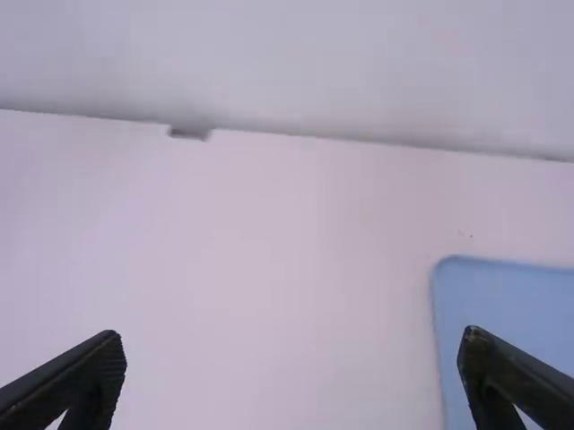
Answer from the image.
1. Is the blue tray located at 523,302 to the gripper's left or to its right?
right
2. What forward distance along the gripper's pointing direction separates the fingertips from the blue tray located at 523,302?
approx. 0.24 meters
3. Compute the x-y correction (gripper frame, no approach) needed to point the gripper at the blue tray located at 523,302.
right 0.26 meters, then down 0.18 meters
